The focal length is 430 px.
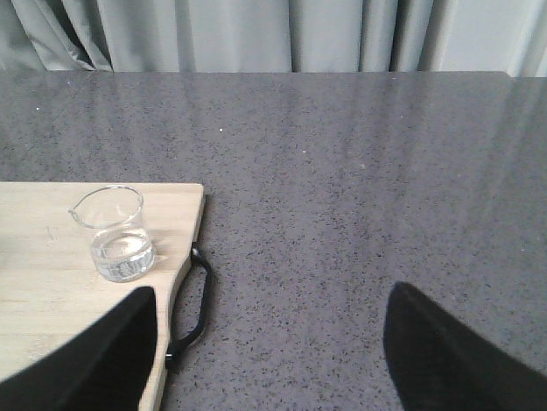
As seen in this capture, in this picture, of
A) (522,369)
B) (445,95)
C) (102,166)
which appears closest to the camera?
(522,369)

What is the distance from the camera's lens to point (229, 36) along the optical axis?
670mm

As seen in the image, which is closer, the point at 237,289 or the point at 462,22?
the point at 237,289

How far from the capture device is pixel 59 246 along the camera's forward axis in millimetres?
366

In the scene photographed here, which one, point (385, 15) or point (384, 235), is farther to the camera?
point (385, 15)

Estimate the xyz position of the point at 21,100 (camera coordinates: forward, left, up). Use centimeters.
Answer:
(62.2, 36.2, 15.1)

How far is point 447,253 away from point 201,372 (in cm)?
23.1

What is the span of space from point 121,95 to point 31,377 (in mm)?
626

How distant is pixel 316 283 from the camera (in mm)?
356

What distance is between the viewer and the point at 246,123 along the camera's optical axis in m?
0.573

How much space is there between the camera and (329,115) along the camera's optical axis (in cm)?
58.7

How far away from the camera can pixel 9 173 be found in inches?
19.05

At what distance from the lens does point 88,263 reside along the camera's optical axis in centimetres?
35.1

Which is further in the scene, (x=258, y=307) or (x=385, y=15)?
(x=385, y=15)

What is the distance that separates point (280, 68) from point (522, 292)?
49.8 cm

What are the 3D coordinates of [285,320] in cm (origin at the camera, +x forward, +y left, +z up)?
(32.8, -0.9, -8.7)

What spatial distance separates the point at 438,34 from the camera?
0.676 m

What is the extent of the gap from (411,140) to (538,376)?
19.32 inches

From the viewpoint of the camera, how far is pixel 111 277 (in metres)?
0.330

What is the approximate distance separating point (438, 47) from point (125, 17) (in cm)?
49.4

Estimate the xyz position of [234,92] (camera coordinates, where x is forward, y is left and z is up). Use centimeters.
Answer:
(64.5, 5.8, 17.0)

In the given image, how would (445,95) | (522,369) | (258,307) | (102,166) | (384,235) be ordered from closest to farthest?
(522,369) < (258,307) < (384,235) < (102,166) < (445,95)

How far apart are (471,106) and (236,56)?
36.3cm
